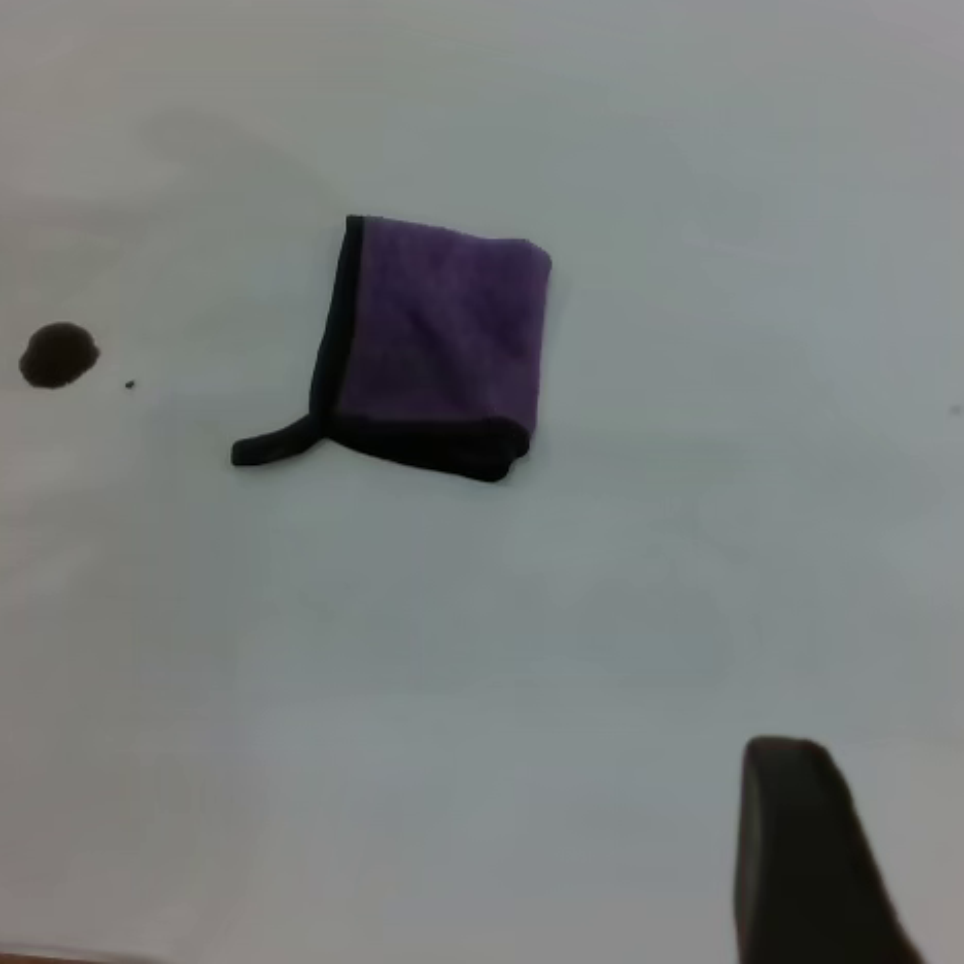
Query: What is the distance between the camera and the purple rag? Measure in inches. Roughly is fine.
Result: around 23 inches
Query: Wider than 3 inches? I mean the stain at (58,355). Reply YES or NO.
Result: NO
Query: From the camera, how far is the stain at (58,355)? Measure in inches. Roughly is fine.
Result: around 23 inches
